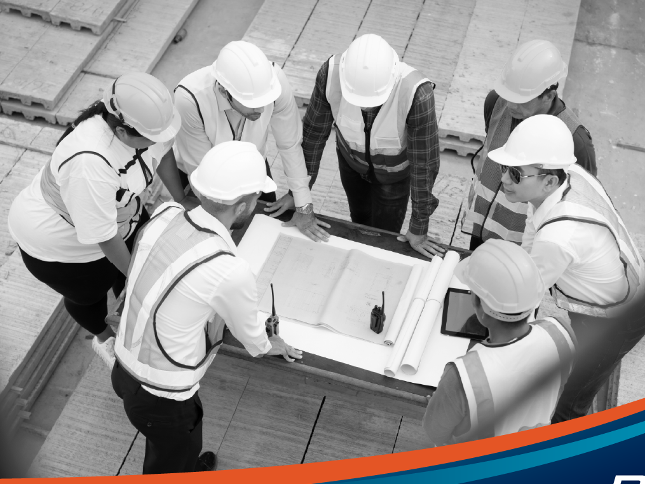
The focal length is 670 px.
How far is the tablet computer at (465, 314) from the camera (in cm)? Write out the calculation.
Endpoints: (464, 290), (464, 337)
Actual span ≈ 25.7 cm
Apparent span = 337 - 290 = 47 px
Depth = focal length * actual span / apparent span = 670 * 25.7 / 47 = 366.4 cm
